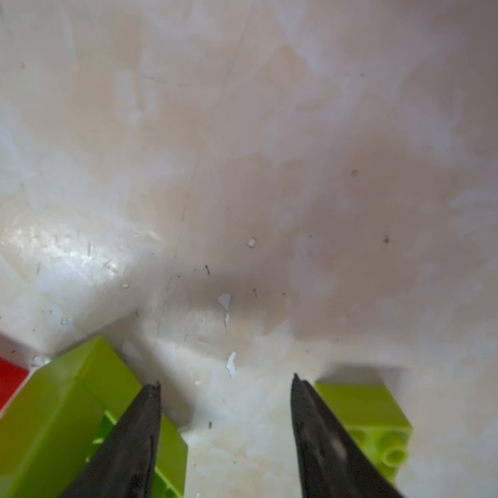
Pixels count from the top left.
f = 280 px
Operator: State the distance between the gripper fingertips and the narrow lime-green brick at [78, 395].
Robot: Approximately 4.7 cm.
